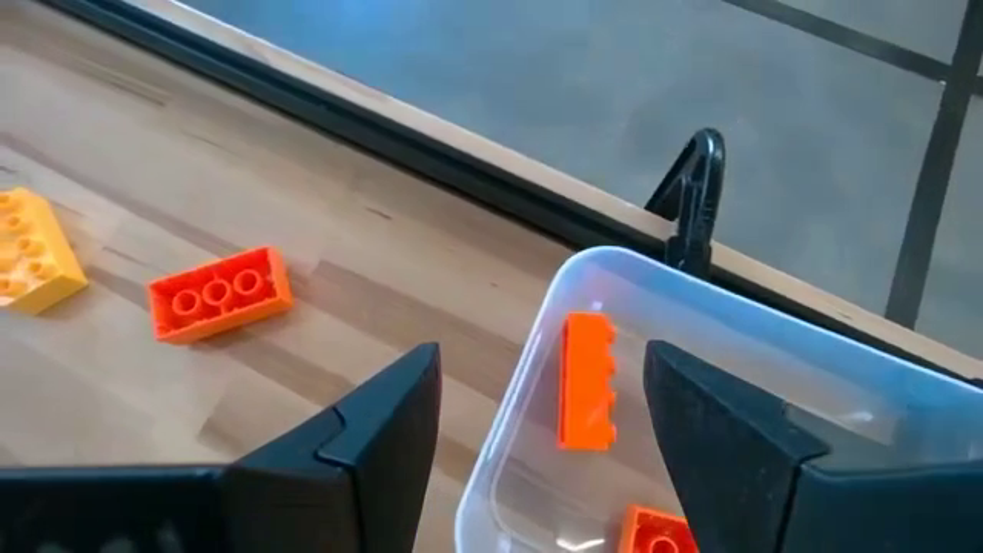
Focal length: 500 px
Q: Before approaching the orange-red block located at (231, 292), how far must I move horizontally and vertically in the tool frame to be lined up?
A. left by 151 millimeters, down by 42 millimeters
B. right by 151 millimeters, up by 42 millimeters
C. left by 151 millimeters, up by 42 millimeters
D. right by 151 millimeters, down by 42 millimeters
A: A
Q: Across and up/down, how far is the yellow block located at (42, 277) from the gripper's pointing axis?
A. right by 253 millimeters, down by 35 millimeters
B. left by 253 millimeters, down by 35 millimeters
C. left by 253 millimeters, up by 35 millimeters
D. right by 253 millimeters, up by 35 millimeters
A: B
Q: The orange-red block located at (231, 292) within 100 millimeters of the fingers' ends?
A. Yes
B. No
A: B
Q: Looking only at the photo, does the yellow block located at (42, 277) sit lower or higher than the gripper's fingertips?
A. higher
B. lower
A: A
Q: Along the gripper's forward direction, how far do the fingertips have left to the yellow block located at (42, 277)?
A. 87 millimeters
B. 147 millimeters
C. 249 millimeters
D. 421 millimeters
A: B
